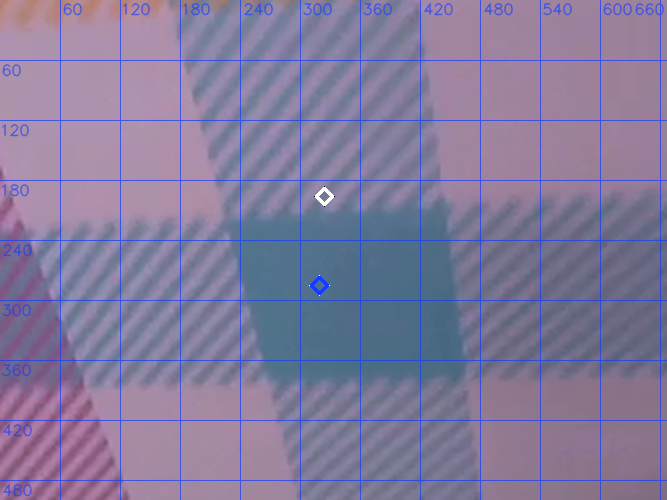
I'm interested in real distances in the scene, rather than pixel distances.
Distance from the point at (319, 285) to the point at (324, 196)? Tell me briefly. Roughly 43 millimeters.
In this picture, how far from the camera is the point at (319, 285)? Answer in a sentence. The depth is 419 millimeters.
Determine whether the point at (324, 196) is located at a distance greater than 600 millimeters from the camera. no
